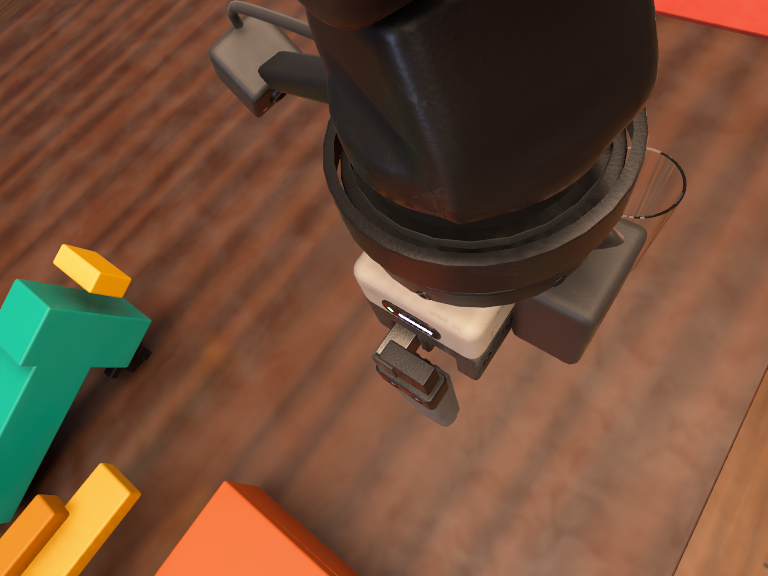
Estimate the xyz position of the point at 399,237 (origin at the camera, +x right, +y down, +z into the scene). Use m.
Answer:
(0.003, -0.011, 0.105)

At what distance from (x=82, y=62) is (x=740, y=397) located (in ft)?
2.83

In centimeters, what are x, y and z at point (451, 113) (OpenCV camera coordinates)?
(1.0, -2.5, 7.1)

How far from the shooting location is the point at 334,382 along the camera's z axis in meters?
0.42

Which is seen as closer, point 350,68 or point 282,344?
point 350,68

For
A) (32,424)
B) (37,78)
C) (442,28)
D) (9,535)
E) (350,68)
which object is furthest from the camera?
(37,78)

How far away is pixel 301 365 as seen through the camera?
433 mm

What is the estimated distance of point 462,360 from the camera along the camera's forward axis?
13.9cm

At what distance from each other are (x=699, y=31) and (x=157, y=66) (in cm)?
64.5

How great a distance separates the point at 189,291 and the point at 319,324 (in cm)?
14.5

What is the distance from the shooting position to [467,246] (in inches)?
3.89

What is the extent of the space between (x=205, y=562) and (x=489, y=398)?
0.23 metres

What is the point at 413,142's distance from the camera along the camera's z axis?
0.08 meters

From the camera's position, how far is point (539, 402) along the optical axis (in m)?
0.38

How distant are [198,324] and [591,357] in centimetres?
35.1

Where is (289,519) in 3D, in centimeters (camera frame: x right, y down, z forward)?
(-7.0, 17.0, 36.4)

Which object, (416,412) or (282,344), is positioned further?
(282,344)

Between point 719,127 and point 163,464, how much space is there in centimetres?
57.7

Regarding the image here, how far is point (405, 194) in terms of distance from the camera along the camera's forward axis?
3.52 inches

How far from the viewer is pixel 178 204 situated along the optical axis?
54.5 centimetres

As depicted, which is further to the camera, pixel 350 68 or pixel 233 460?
pixel 233 460

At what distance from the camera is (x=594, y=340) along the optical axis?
15.45 inches

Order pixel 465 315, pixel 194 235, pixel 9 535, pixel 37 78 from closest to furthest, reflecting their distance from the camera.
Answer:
pixel 465 315 < pixel 9 535 < pixel 194 235 < pixel 37 78
